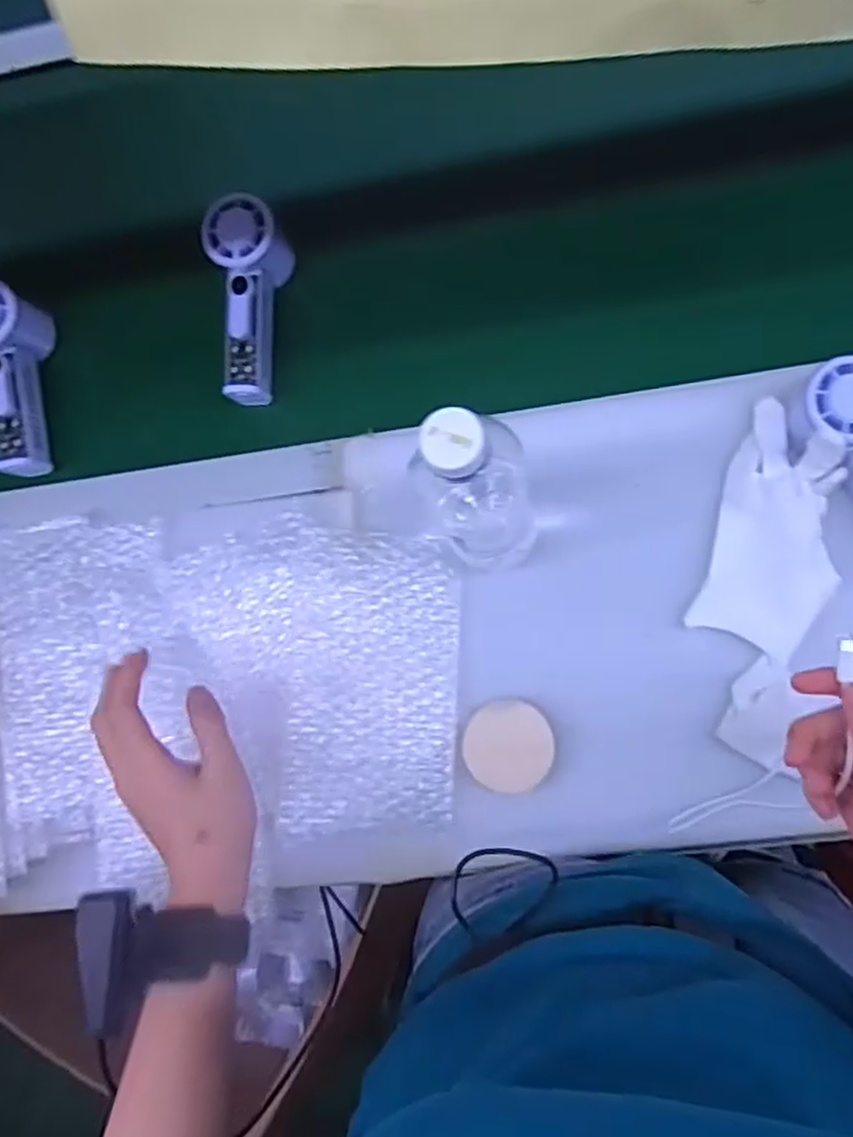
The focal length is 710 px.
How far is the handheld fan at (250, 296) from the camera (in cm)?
56.6
